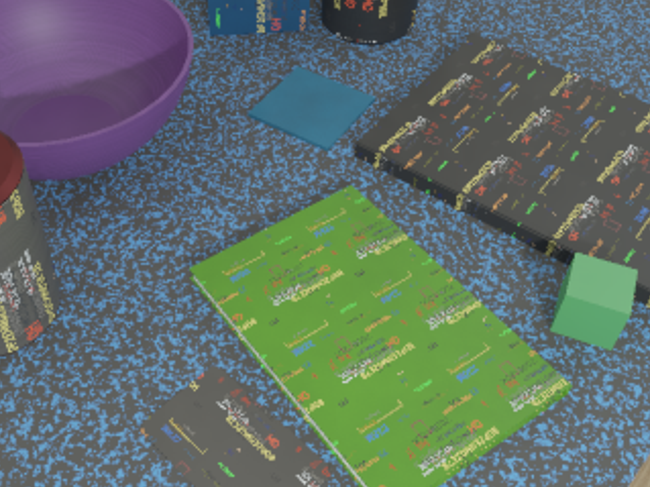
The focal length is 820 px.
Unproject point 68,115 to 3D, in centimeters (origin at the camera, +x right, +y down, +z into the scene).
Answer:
(-18.1, -9.0, 56.1)

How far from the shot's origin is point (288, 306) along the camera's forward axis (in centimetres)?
45.6

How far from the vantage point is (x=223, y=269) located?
18.53 inches

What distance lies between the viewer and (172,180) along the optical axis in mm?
530

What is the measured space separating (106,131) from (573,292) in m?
0.267

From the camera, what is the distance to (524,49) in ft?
2.112

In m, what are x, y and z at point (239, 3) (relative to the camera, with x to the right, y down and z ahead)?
(-0.066, -0.183, 0.619)

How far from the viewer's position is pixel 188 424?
0.414 metres

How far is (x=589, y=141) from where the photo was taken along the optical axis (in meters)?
0.557

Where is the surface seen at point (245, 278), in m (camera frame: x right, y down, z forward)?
(-0.046, 0.020, 0.468)

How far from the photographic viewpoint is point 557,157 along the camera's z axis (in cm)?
54.5

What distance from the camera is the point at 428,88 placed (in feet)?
1.924

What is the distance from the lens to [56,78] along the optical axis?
580 mm

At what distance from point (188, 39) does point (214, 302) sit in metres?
0.174
